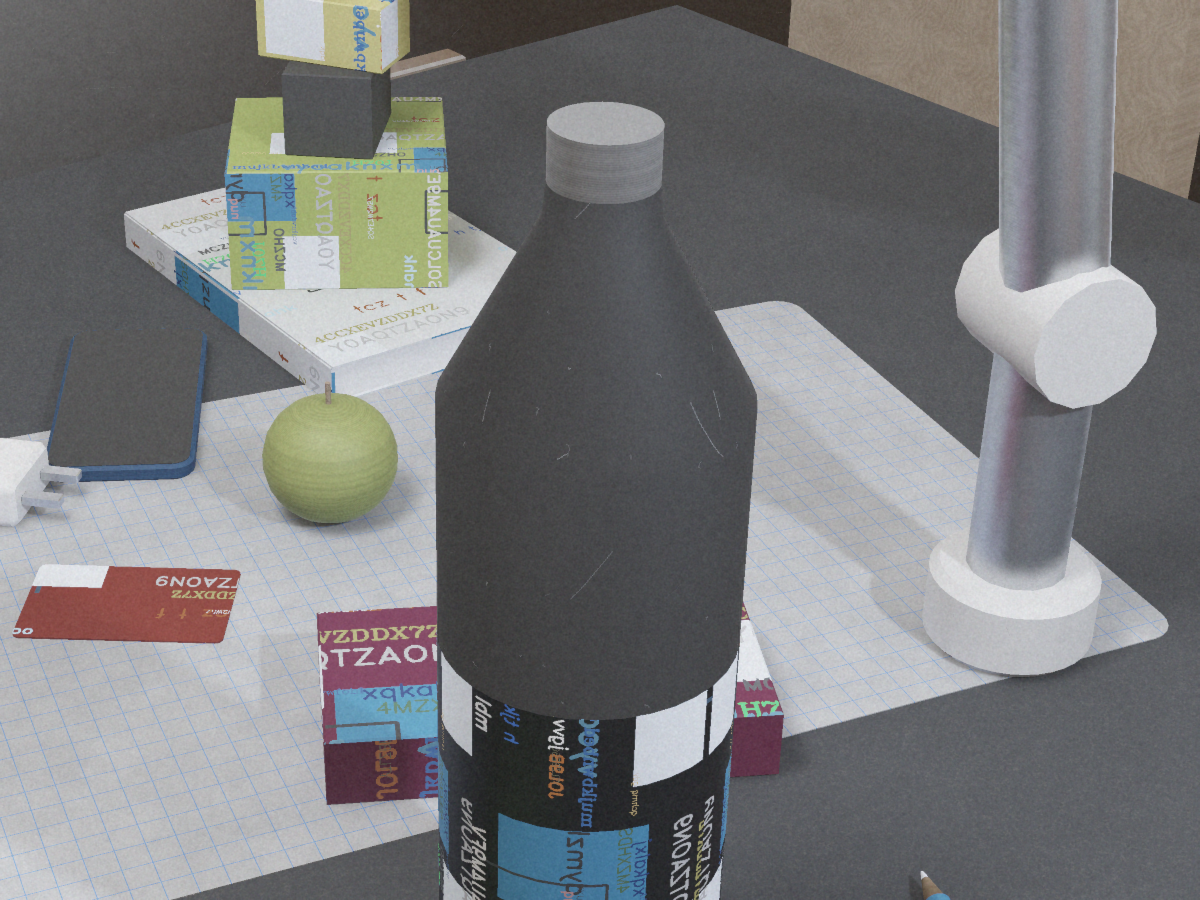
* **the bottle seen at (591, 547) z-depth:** 0.56 meters.
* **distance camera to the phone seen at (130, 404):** 1.03 meters.
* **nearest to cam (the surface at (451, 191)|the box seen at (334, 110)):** The box seen at (334, 110).
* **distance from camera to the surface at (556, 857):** 0.61 meters.
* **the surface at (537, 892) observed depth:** 0.62 meters.
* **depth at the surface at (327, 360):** 1.05 meters.
